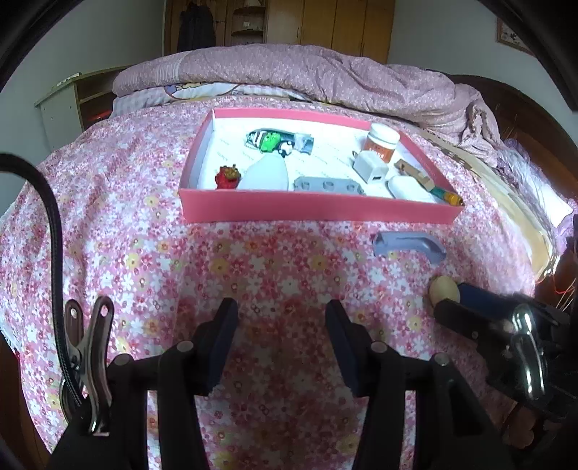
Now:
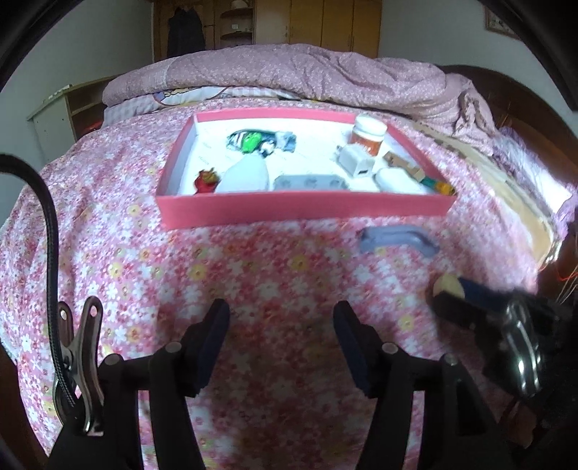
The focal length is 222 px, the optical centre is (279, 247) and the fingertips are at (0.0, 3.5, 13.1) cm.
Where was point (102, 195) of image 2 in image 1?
[116, 184]
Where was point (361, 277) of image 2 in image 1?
[375, 278]
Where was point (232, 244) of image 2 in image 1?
[253, 241]
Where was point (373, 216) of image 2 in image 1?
[386, 221]
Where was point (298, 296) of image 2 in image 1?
[318, 293]
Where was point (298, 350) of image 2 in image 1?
[318, 345]
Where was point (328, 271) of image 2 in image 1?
[345, 271]
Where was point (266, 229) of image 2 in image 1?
[287, 227]
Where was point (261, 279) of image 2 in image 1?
[282, 276]
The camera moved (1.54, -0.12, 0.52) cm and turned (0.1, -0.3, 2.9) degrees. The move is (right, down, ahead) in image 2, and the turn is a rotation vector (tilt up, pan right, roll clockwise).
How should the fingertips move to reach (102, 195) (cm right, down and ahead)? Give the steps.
Match in image 1: (116, 184)
Lens distortion: too large to triangulate
Depth ≈ 18.0 cm
Right of the camera ≈ -19.3 cm
Down from the camera ≈ -5.7 cm
Offset = (right, down, depth) − fingertips = (-19.3, -5.7, 18.0) − (0.0, 3.5, 13.1) = (-19.3, -9.2, 4.9) cm
Would closing now pinch that exact spot? no
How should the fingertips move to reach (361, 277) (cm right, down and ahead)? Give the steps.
Match in image 1: (375, 278)
Lens distortion: too large to triangulate
Depth ≈ 14.7 cm
Right of the camera ≈ 5.8 cm
Down from the camera ≈ 2.1 cm
Offset = (right, down, depth) − fingertips = (5.8, 2.1, 14.7) − (0.0, 3.5, 13.1) = (5.8, -1.4, 1.6) cm
Would closing now pinch that exact spot? no
